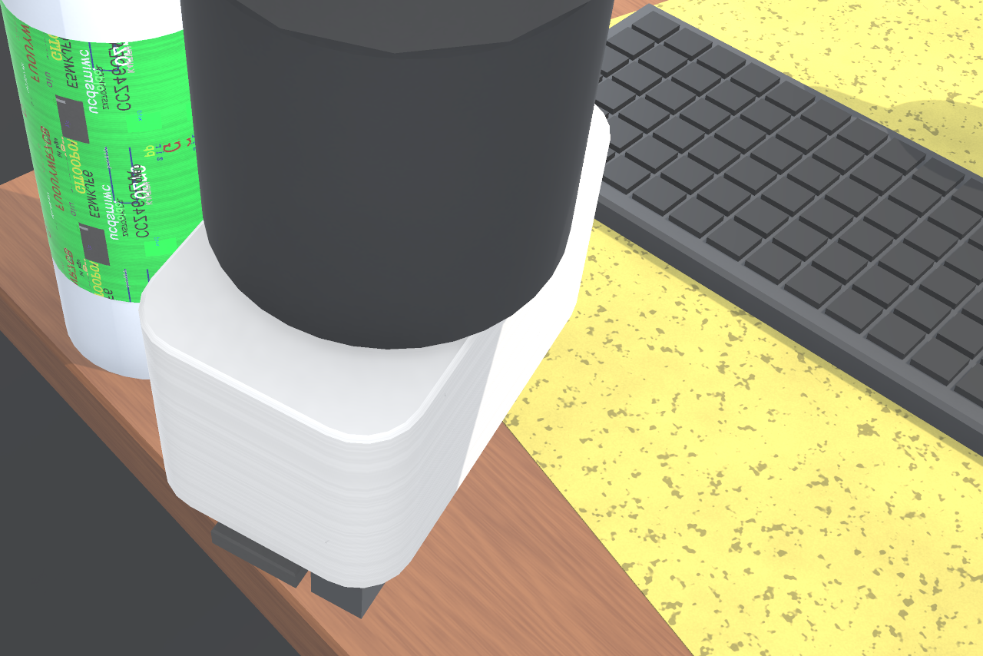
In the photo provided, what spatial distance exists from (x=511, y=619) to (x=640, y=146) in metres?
0.236

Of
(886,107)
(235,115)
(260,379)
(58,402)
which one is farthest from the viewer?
(58,402)

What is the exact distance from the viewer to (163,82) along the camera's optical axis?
48.8 cm

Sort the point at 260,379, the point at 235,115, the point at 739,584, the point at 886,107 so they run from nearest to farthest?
the point at 235,115, the point at 260,379, the point at 739,584, the point at 886,107

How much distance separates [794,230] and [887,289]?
45 mm

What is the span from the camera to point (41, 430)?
34.53 inches

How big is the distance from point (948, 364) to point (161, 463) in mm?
290

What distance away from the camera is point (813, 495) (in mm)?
555

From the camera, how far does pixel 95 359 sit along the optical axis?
0.580 metres

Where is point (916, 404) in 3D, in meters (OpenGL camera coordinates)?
(0.158, -0.028, -0.579)

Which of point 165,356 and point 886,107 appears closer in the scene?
point 165,356

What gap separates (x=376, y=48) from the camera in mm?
220

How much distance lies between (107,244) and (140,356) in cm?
5.4

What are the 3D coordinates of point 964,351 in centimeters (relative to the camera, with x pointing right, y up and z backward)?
(17.8, -0.9, -58.8)

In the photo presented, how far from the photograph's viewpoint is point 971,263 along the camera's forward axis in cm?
62.1

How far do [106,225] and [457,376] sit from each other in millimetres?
271

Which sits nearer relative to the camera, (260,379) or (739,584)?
(260,379)

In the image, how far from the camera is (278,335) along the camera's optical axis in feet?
0.933

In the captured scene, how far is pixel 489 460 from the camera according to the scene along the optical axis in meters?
0.560

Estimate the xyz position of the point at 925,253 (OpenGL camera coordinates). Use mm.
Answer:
(174, 30, -627)

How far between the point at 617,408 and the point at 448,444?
0.279 meters

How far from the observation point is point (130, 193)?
51.5 centimetres

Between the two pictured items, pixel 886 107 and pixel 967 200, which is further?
pixel 886 107
